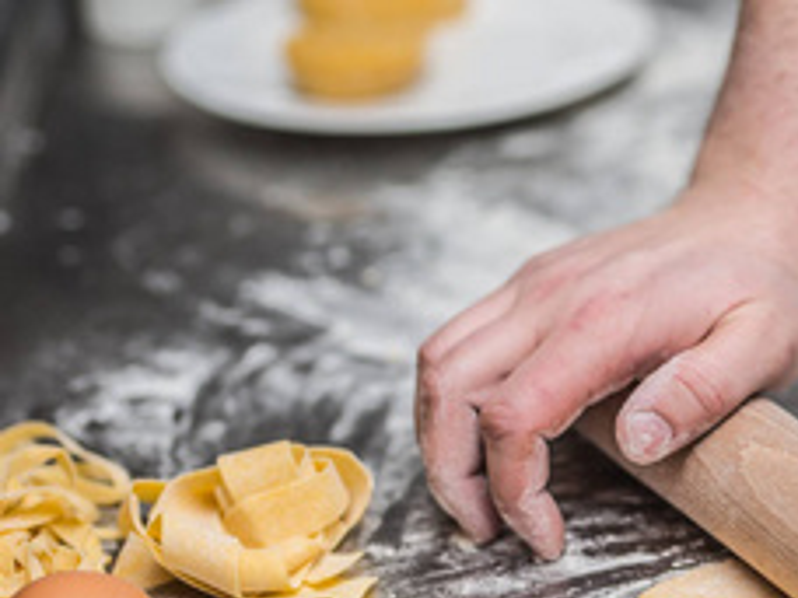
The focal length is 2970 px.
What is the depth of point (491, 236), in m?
1.087
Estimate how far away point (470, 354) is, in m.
0.872
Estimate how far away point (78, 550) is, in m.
0.853
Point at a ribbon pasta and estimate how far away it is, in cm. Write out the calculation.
Pixel: (253, 529)
Edges: (127, 536), (362, 515)
Apparent span = √((362 − 127)² + (536 − 515)²) = 236 px
Physical span ≈ 6.8 cm
Depth = focal length × physical span ÷ apparent span = 2970 × 6.8 ÷ 236 = 85.6 cm
